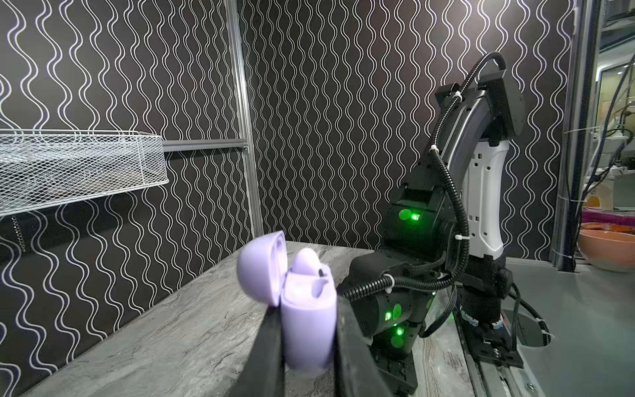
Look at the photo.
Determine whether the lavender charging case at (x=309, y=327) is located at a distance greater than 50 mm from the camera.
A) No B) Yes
B) Yes

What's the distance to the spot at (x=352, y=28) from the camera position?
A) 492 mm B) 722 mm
B) 722 mm

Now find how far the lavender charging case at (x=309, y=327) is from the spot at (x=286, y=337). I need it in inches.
0.4 in

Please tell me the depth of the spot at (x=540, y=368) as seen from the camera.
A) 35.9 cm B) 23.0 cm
A) 35.9 cm

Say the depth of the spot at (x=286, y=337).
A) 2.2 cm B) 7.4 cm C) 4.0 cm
B) 7.4 cm

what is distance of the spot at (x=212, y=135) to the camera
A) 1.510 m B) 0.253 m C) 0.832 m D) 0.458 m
C) 0.832 m

